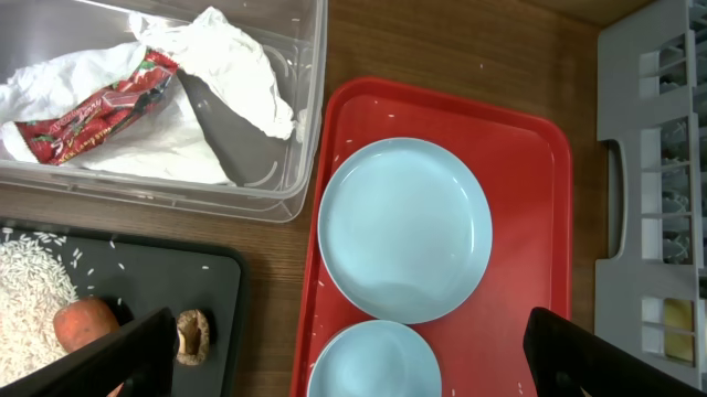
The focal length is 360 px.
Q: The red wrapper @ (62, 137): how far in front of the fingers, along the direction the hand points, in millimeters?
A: 199
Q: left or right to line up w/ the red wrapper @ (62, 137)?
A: left
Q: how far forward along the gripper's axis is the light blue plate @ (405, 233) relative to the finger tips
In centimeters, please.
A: 24.9
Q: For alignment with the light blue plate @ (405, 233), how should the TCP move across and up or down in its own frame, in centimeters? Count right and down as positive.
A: 5.4, 12.3
